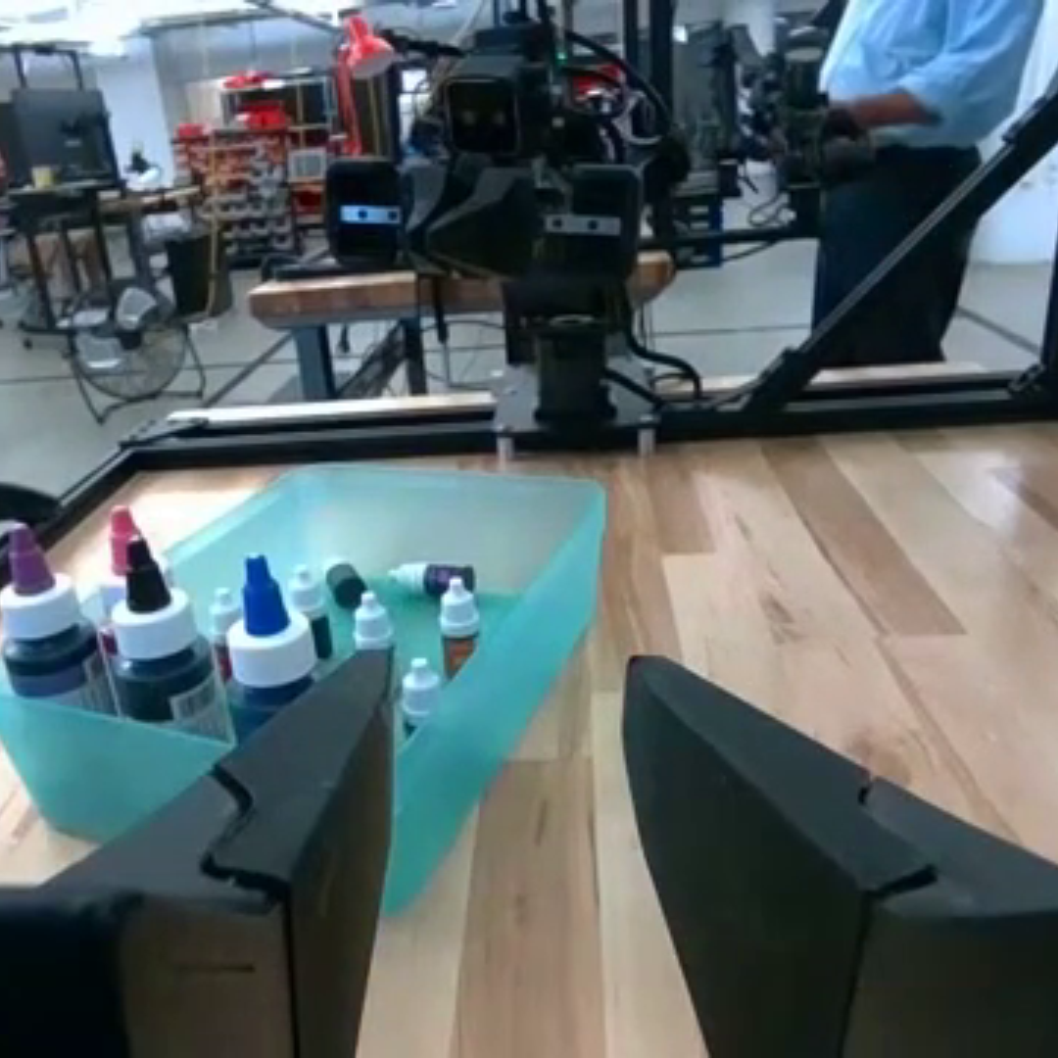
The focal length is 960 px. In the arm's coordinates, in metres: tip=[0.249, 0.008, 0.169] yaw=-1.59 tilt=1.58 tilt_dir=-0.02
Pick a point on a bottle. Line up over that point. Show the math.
Bottle: at (168, 686)
Spot straight below the gripper: below the image
Gap right in the image: about -0.115 m
Gap up in the image: about 0.198 m
Image right, in the arm's axes = (cos(yaw), sin(yaw)) = (cos(-1.59), sin(-1.59)) = (-0.019, -1.000)
Image up, in the arm's axes = (-sin(yaw), cos(yaw)) = (1.000, -0.019)
Move = gap right * image right + gap up * image up = -0.115 * (-0.019, -1.000) + 0.198 * (1.000, -0.019) = (0.200, 0.111) m
New position = tip + move = (0.249, 0.008) + (0.200, 0.111) = (0.449, 0.119) m
Length of the move = sqrt(0.200^2 + 0.111^2) = 0.229 m
Already lined up (within 0.02 m)? 0.229 >= 0.02, so no
